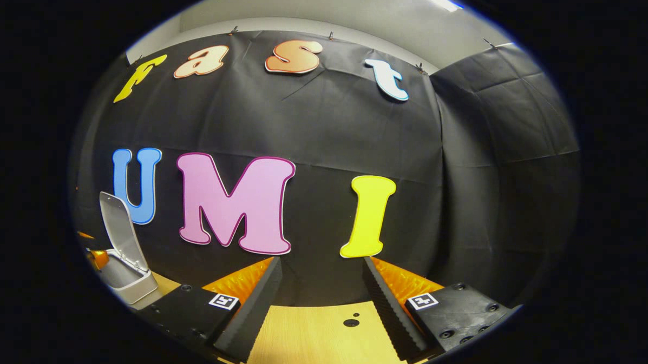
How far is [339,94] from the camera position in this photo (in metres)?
0.485

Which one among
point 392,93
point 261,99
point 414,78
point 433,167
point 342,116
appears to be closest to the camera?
point 261,99

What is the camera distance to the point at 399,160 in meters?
0.533

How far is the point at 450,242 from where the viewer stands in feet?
1.721

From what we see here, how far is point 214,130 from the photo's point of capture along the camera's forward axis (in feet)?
1.265

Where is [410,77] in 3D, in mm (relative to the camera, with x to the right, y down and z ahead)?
(436, -593, 630)

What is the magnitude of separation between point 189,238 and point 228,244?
0.133 metres

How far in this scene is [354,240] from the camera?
49.6 cm

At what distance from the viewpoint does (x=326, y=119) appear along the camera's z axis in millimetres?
469

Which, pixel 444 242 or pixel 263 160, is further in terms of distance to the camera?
pixel 444 242

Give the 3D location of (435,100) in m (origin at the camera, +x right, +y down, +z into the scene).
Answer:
(0.574, -0.472, 0.657)

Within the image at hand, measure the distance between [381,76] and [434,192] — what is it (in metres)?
0.563

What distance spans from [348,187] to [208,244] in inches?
17.74

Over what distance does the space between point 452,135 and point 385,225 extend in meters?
0.551

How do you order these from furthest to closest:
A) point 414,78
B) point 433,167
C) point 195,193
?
point 414,78
point 433,167
point 195,193

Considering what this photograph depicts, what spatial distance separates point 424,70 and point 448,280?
126.5 cm

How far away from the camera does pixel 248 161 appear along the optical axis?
409 millimetres

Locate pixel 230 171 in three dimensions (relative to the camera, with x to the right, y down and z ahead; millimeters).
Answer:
(-238, -32, 397)

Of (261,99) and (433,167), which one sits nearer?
(261,99)

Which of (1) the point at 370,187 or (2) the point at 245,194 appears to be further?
(1) the point at 370,187

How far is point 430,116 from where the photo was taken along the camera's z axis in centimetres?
61.2

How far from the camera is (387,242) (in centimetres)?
52.8

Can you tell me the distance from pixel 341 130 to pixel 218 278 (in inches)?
26.15
